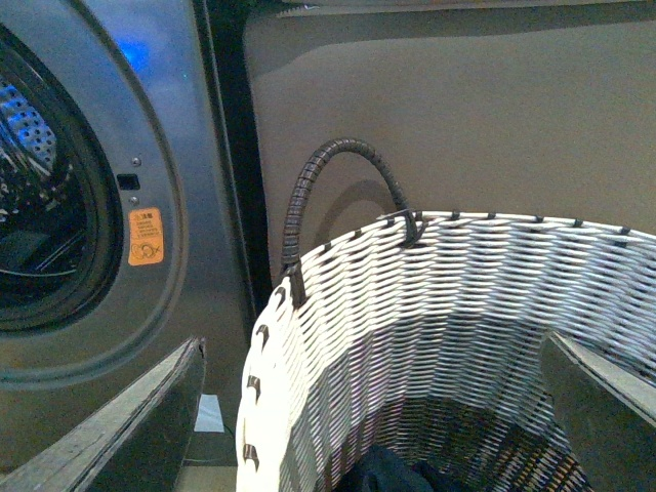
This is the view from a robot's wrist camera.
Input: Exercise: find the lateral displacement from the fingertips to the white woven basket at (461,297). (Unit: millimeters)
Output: My estimate is 128 mm to the right.
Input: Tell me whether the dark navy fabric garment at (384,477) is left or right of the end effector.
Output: Going by the photo, right.
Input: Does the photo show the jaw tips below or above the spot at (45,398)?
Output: The jaw tips appear above the spot at (45,398) in the photo.
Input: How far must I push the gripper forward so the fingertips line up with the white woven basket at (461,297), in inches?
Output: 10.4 in ahead.
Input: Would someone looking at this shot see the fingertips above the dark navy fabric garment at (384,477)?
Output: Yes.
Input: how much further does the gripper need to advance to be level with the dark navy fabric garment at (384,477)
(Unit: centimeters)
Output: About 18.3 cm.
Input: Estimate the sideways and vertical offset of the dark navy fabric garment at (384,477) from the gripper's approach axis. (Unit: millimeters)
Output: The gripper should go 53 mm to the right and 365 mm down.
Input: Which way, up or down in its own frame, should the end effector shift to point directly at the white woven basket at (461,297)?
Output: For pointing at the white woven basket at (461,297), the required vertical shift in the gripper frame is down.
